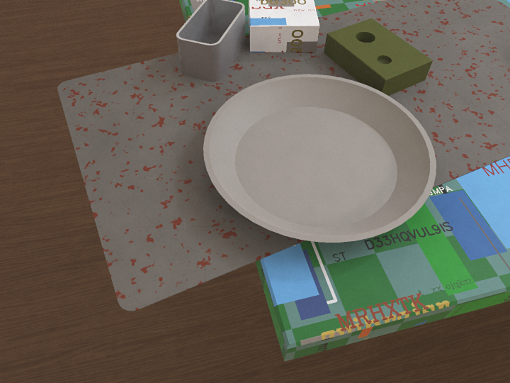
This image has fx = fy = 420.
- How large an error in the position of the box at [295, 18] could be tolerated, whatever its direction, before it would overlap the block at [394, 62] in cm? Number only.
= 0.8
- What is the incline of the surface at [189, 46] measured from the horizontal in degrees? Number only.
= 90
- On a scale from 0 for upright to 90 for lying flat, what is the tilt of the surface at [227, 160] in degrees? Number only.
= 50
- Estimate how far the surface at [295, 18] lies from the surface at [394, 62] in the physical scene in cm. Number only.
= 11.3
